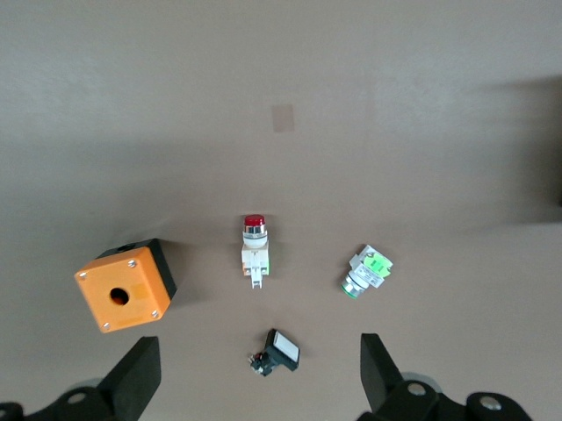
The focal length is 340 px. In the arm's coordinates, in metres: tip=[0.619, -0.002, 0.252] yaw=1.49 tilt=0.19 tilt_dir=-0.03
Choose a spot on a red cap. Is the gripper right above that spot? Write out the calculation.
Red cap: at (252, 219)
Going straight down, the gripper lands at: (272, 207)
Offset right in the image ~ -0.023 m
Offset up in the image ~ -0.007 m
Image right, in the arm's axes = (cos(yaw), sin(yaw)) = (cos(1.49), sin(1.49)) = (0.081, 0.997)
Image up, in the arm's axes = (-sin(yaw), cos(yaw)) = (-0.997, 0.081)
Move = offset right * image right + offset up * image up = -0.023 * (0.081, 0.997) + (-0.007) * (-0.997, 0.081) = (0.005, -0.023) m
Target = tip + move = (0.619, -0.002) + (0.005, -0.023) = (0.624, -0.025) m
Distance to move = sqrt(0.005**2 + (-0.023)**2) = 0.024 m
Lined up (within 0.02 m)? 0.024 >= 0.02, so no
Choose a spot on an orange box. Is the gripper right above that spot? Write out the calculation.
Orange box: at (127, 285)
Going straight down, the gripper lands at: (272, 207)
Offset right in the image ~ -0.156 m
Offset up in the image ~ -0.066 m
Image right, in the arm's axes = (cos(yaw), sin(yaw)) = (cos(1.49), sin(1.49)) = (0.081, 0.997)
Image up, in the arm's axes = (-sin(yaw), cos(yaw)) = (-0.997, 0.081)
Move = offset right * image right + offset up * image up = -0.156 * (0.081, 0.997) + (-0.066) * (-0.997, 0.081) = (0.053, -0.161) m
Target = tip + move = (0.619, -0.002) + (0.053, -0.161) = (0.672, -0.163) m
Distance to move = sqrt(0.053**2 + (-0.161)**2) = 0.169 m
Lined up (within 0.02 m)? 0.169 >= 0.02, so no
